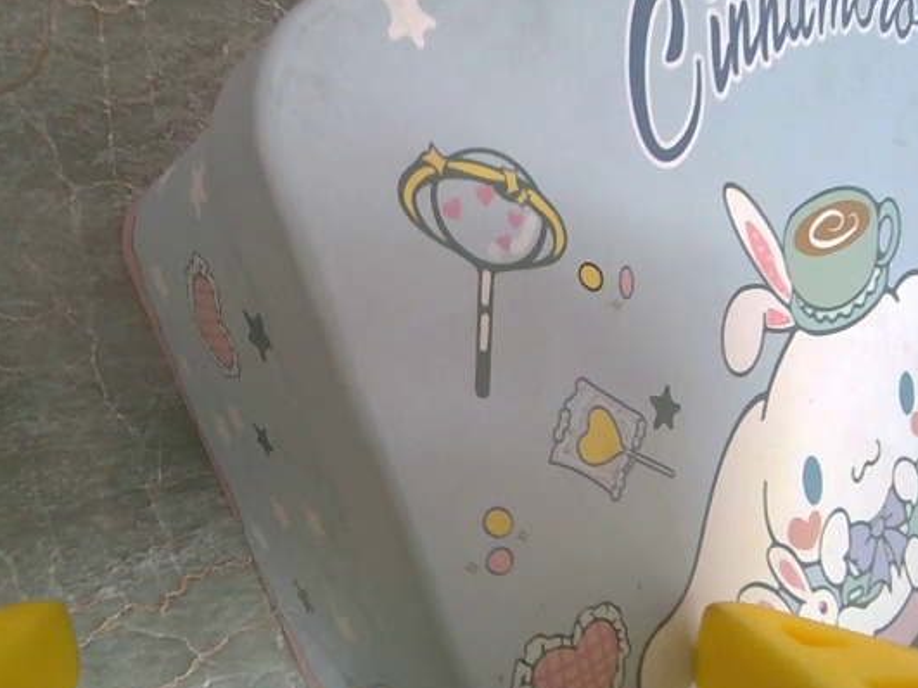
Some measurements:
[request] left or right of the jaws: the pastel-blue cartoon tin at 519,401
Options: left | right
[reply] right
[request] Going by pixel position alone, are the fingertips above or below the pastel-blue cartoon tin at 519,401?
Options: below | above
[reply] below
